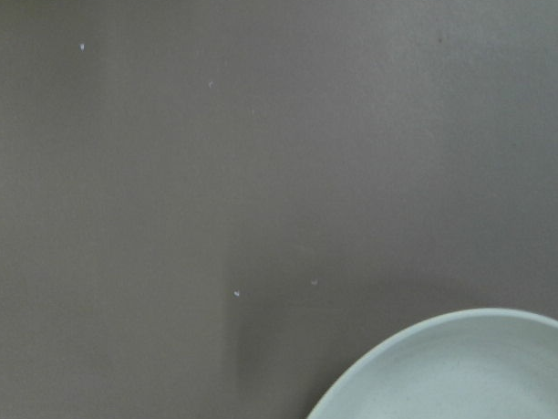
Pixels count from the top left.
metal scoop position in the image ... Not visible
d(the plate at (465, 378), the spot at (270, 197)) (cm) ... 12.7
